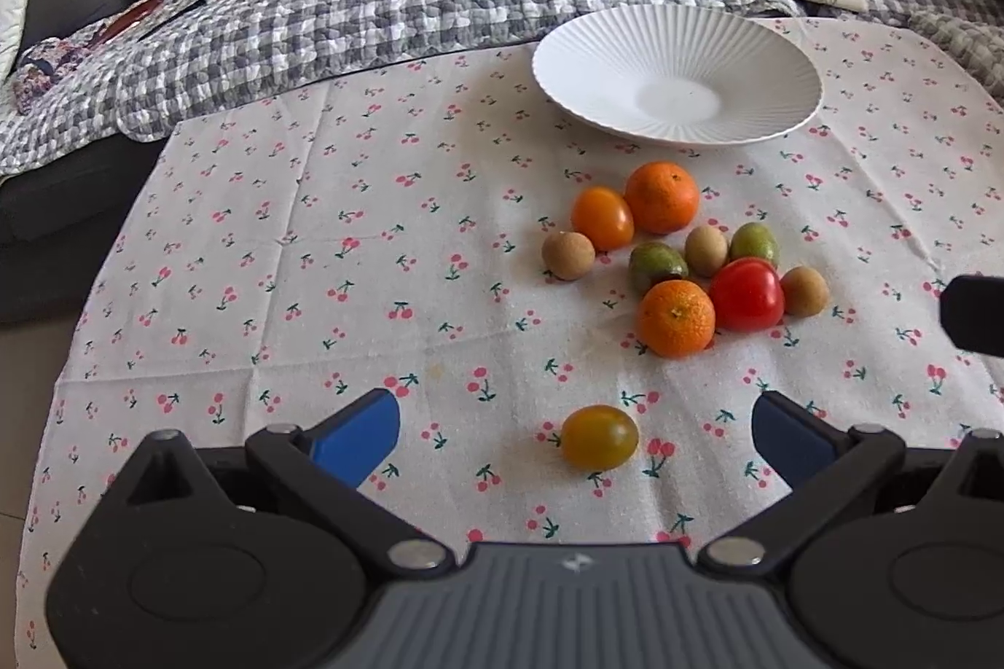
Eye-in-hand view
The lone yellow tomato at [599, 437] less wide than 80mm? yes
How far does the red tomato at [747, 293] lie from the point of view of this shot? 255mm from the camera.
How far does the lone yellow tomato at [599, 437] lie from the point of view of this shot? 215mm or so.
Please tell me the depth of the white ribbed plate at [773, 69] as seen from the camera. I'd say 393mm.
